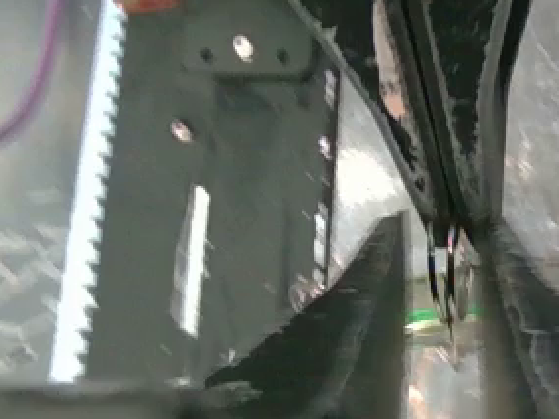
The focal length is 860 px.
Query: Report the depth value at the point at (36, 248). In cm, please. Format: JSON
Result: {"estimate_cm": 46.3}
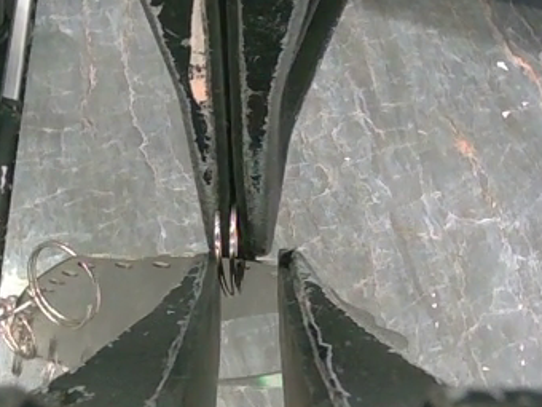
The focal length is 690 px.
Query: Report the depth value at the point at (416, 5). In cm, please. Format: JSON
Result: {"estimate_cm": 58.3}
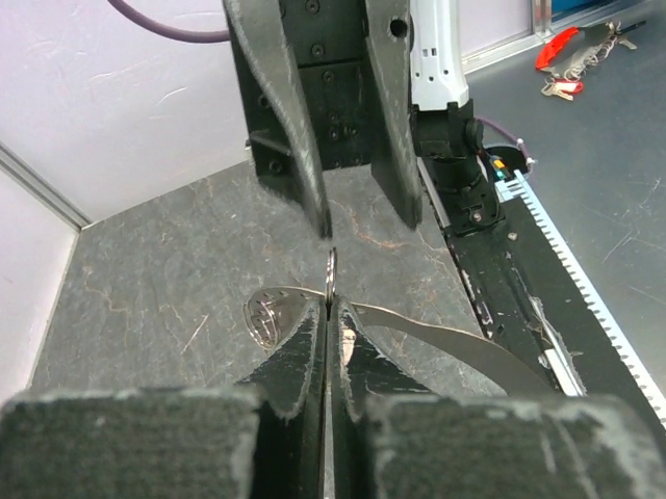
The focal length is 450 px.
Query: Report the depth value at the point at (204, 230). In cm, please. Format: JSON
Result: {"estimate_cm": 81.1}
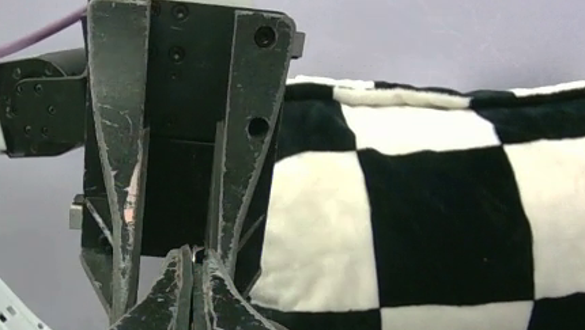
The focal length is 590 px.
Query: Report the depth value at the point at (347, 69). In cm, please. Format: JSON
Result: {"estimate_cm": 74.2}
